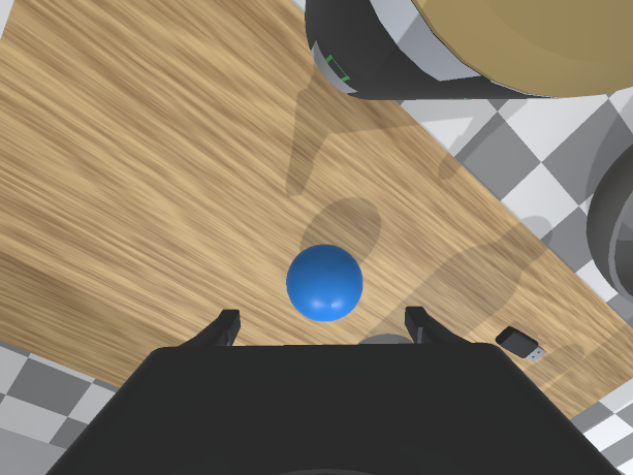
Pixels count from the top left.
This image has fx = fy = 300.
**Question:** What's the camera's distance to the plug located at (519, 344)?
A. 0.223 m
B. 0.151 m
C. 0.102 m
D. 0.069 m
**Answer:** A. 0.223 m

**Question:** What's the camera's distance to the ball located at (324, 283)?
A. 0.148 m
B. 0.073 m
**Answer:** A. 0.148 m

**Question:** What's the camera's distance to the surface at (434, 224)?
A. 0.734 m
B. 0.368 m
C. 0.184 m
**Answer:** C. 0.184 m

